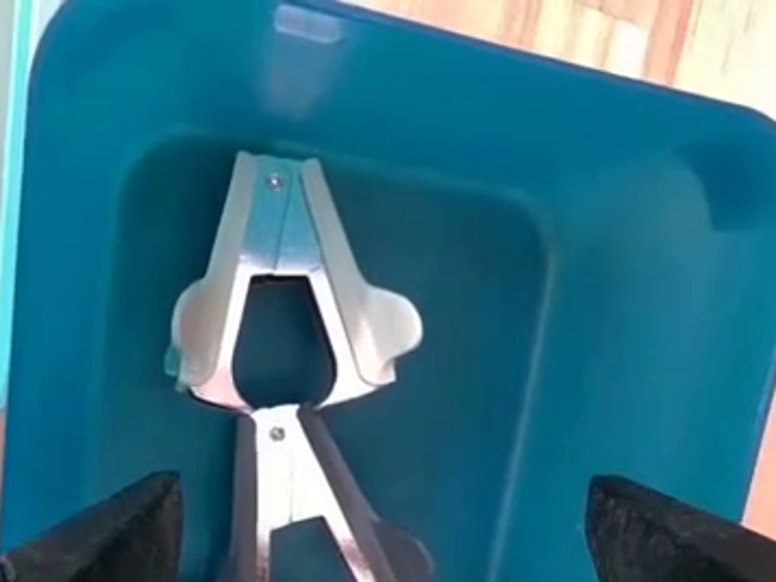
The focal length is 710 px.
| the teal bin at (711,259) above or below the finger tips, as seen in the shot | above |
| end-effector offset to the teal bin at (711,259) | right 6.6 cm / up 3.4 cm / forward 4.2 cm |
